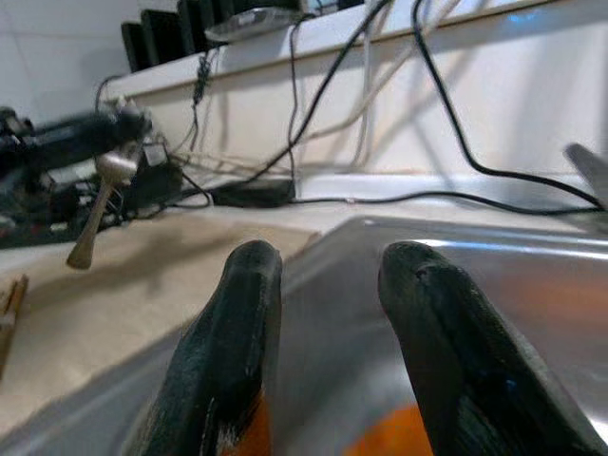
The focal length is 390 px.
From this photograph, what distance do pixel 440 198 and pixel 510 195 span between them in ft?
0.250

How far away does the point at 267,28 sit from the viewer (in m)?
0.494

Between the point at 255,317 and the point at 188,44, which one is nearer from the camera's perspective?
the point at 255,317

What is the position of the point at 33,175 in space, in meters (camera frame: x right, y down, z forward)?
(-0.194, -0.034, 0.279)

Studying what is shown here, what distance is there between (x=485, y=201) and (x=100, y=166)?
0.376m

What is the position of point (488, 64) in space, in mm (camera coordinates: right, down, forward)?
(194, -162, 393)

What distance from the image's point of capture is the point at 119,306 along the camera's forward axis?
332 millimetres

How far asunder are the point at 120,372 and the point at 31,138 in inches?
6.84

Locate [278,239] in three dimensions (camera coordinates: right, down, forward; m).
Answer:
(-0.025, 0.021, 0.437)

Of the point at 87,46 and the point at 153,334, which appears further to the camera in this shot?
the point at 87,46

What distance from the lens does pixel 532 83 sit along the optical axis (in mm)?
378

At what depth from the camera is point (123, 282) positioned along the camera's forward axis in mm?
381

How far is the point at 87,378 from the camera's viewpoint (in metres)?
0.242

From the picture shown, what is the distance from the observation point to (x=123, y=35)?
81.2 cm

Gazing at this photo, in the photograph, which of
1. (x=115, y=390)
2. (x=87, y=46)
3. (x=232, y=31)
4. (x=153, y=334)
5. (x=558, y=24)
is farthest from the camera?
(x=87, y=46)

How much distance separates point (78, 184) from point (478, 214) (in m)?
0.583

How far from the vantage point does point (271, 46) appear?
0.518 meters

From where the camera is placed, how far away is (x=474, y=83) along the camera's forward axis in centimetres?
40.8

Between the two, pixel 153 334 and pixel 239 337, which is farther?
pixel 153 334

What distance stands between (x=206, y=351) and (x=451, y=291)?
4.5 centimetres

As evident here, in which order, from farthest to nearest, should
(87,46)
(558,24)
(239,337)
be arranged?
(87,46), (558,24), (239,337)

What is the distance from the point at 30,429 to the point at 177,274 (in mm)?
188

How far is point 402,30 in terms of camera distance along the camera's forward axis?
0.408m
